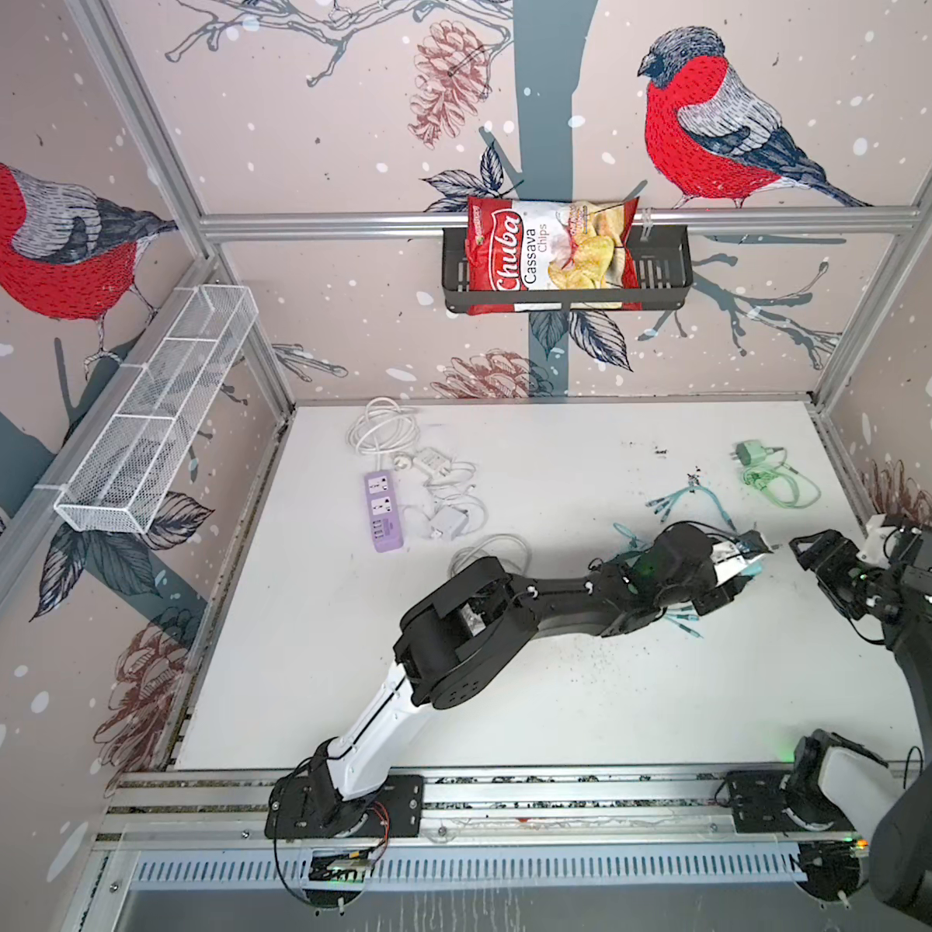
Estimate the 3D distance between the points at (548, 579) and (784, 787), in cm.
45.3
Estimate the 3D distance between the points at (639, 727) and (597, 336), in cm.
74.1
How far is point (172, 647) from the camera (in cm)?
89.5
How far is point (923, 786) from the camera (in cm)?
41.7
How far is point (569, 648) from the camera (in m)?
0.89
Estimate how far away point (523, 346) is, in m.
1.20
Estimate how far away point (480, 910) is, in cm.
67.3
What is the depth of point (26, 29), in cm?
73.8
